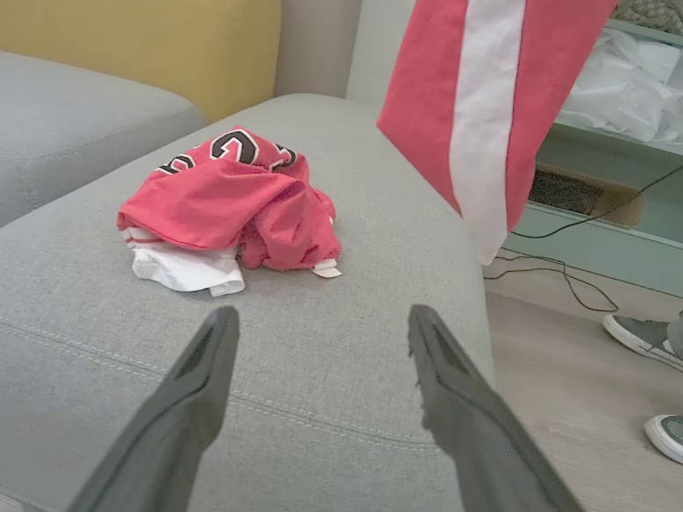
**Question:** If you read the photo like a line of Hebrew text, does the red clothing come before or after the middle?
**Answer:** after

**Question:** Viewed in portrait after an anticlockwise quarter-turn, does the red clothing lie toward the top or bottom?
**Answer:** bottom

